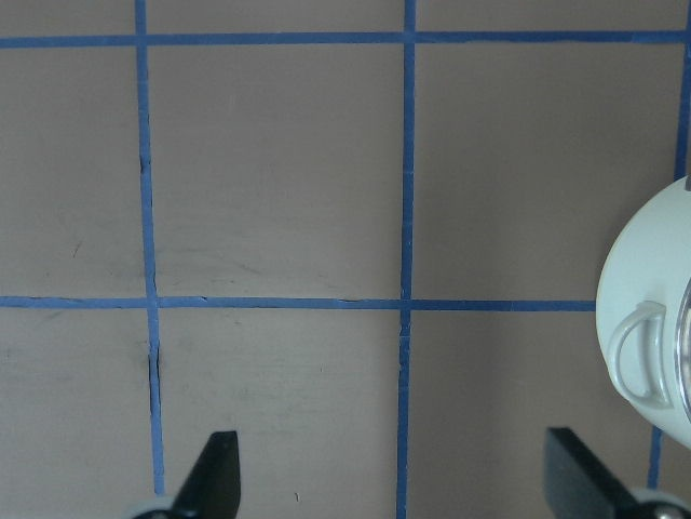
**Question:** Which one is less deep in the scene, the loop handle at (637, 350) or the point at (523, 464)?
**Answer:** The loop handle at (637, 350).

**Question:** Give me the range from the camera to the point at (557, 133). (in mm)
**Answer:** 440 millimeters.

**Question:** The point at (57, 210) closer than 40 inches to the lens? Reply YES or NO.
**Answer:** YES.

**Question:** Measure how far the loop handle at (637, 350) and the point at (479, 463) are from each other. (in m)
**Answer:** 0.197 meters.

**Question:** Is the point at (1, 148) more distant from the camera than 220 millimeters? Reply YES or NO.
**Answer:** YES.

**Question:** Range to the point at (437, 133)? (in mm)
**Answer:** 443 millimeters.

